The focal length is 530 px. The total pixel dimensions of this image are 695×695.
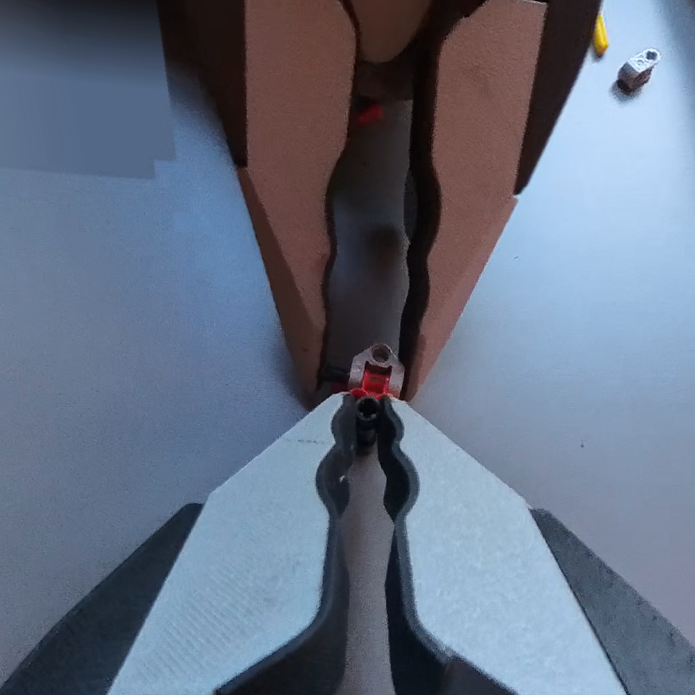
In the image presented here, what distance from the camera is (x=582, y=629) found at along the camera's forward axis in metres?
0.066

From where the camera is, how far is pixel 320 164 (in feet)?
0.468

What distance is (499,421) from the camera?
0.558ft

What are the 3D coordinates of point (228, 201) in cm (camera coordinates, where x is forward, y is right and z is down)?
(21.0, -4.3, -5.0)

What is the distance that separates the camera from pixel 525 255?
202 millimetres

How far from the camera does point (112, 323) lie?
185 mm

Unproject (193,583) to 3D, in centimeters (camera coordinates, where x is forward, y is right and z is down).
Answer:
(7.5, -2.3, 3.6)

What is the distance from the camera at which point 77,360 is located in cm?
17.8

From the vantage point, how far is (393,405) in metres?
0.128

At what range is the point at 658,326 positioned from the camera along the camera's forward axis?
7.40 inches

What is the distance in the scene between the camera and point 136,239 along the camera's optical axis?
20.2 centimetres

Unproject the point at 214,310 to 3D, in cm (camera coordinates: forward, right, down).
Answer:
(18.8, -4.5, -1.0)
